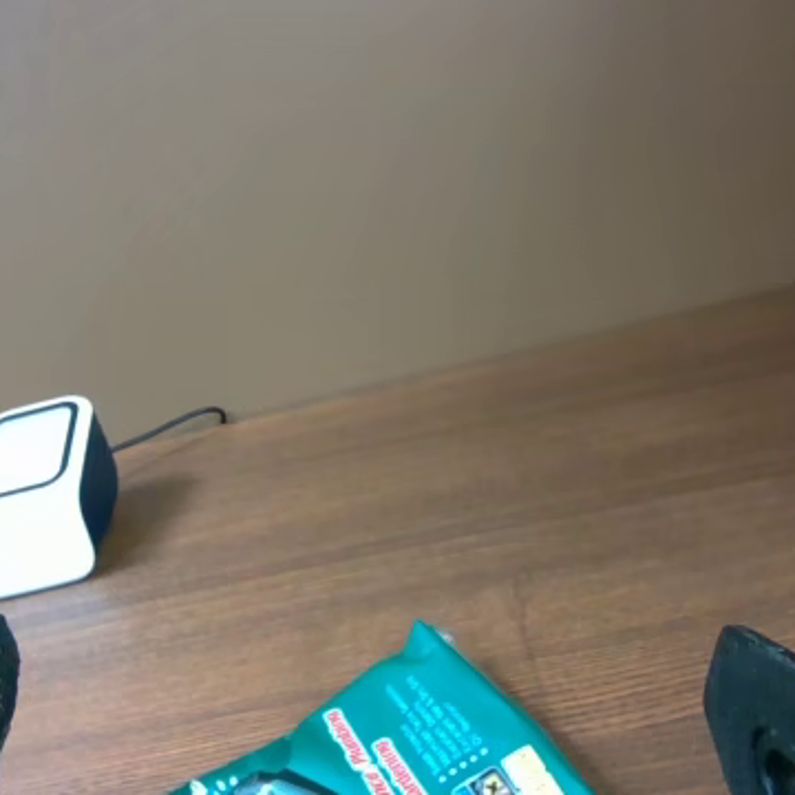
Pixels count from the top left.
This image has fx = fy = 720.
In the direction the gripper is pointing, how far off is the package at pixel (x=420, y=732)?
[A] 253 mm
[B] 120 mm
B
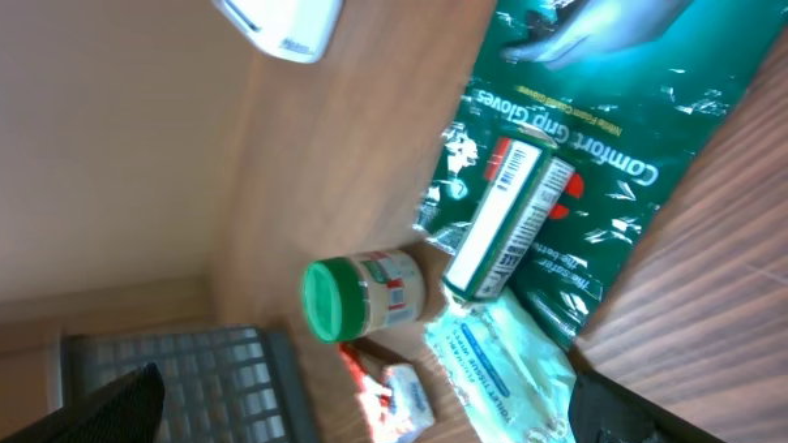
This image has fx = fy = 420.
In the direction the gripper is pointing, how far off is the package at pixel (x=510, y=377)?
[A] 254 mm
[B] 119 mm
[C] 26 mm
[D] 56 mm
B
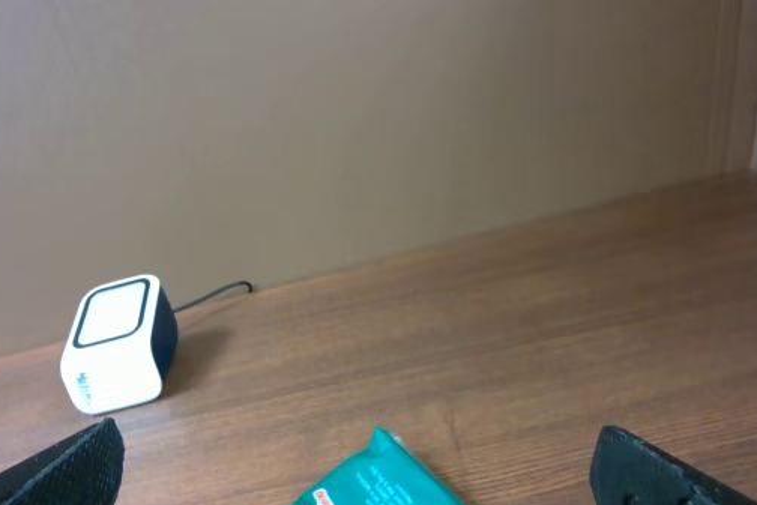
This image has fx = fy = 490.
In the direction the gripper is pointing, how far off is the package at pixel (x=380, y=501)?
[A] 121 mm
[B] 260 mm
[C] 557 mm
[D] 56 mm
A
